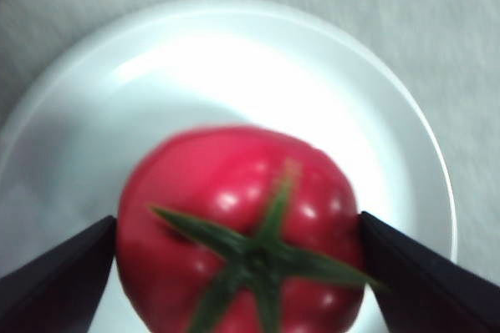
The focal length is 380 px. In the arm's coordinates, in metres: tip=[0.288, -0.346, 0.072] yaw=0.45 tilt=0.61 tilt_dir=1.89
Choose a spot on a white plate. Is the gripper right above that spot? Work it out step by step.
White plate: at (171, 68)
Spot straight below the gripper: (241, 224)
Gap right in the image ≈ -0.028 m
Gap up in the image ≈ 0.070 m
Image right, in the arm's axes = (cos(yaw), sin(yaw)) = (cos(0.45), sin(0.45)) = (0.900, 0.435)
Image up, in the arm's axes = (-sin(yaw), cos(yaw)) = (-0.435, 0.900)
Move = gap right × image right + gap up × image up = -0.028 × (0.900, 0.435) + 0.070 × (-0.435, 0.900) = (-0.056, 0.051) m
Goal = tip + move = (0.288, -0.346) + (-0.056, 0.051) = (0.232, -0.295) m
Distance to move = √((-0.056)² + 0.051²) = 0.076 m
Lined up (within 0.02 m)? 0.076 ≥ 0.02, so no
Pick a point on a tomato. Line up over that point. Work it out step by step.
Tomato: at (197, 259)
Spot straight below the gripper: (241, 224)
Gap right in the image ≈ -0.014 m
Gap up in the image ≈ -0.010 m
Image right, in the arm's axes = (cos(yaw), sin(yaw)) = (cos(0.45), sin(0.45)) = (0.900, 0.435)
Image up, in the arm's axes = (-sin(yaw), cos(yaw)) = (-0.435, 0.900)
Move = gap right × image right + gap up × image up = -0.014 × (0.900, 0.435) + (-0.010) × (-0.435, 0.900) = (-0.008, -0.015) m
Goal = tip + move = (0.288, -0.346) + (-0.008, -0.015) = (0.280, -0.361) m
Distance to move = √((-0.008)² + (-0.015)²) = 0.017 m
Already lined up (within 0.02 m)? 0.017 < 0.02, so yes
